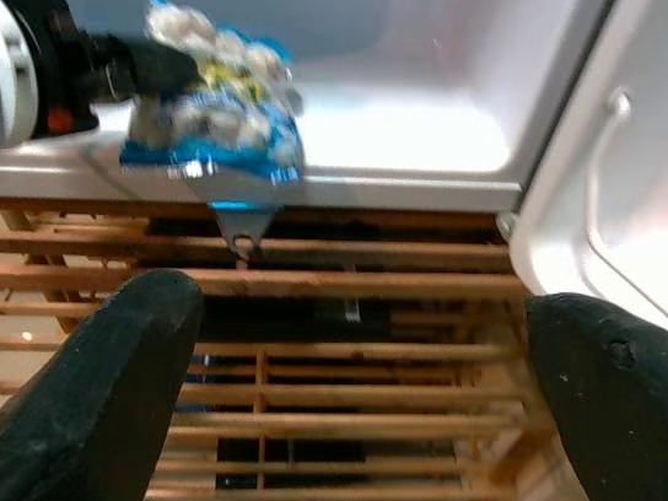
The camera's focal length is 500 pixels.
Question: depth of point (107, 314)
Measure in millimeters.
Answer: 72 mm

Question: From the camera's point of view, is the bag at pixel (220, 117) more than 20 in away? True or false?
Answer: false

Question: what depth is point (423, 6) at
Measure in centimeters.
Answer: 45.1 cm

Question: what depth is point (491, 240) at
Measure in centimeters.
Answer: 36.4 cm

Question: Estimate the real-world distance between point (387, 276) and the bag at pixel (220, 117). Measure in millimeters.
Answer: 139 mm

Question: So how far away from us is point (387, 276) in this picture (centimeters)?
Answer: 31.5 cm

